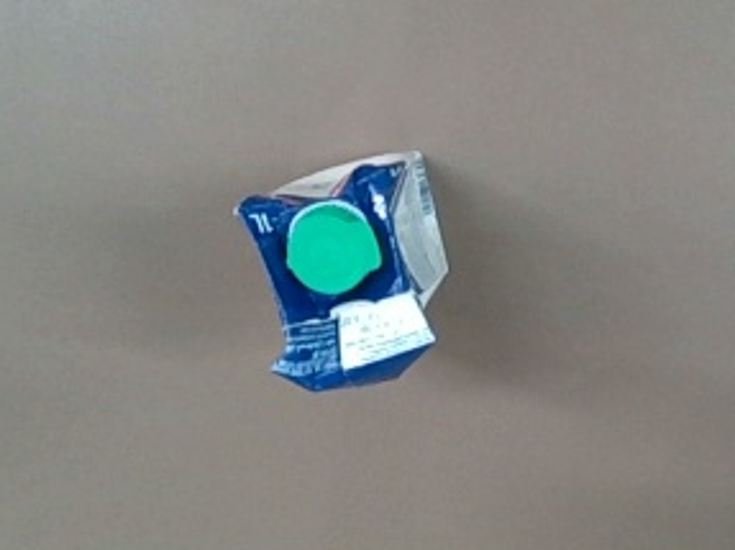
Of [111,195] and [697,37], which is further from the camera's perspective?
[111,195]

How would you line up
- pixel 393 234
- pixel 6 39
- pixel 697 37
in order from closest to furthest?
pixel 393 234 < pixel 697 37 < pixel 6 39

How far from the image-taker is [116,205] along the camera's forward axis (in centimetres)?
57.2

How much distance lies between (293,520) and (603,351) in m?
0.21

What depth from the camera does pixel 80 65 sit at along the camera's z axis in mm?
562

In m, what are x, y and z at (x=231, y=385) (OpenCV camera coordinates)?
(-0.076, 0.063, 0.581)

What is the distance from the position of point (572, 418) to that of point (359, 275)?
24.6 cm

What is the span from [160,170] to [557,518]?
0.30 meters

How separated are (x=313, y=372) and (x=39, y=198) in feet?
0.90

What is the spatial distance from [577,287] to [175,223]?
0.23m

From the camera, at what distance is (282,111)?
554 mm

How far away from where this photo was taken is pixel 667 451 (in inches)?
22.04

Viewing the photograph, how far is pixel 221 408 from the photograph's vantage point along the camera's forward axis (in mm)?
584

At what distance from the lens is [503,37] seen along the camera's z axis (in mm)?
535

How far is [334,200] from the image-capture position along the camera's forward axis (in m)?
0.37

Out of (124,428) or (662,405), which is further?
(124,428)

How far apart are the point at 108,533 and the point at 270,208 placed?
312mm

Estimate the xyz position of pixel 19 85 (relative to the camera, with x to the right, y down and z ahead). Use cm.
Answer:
(-19.1, -10.5, 56.8)

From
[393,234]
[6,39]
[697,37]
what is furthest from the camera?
[6,39]

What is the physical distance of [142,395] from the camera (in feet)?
1.93

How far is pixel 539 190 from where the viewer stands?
546 mm

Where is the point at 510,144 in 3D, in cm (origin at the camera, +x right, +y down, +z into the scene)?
(8.0, -7.2, 54.3)
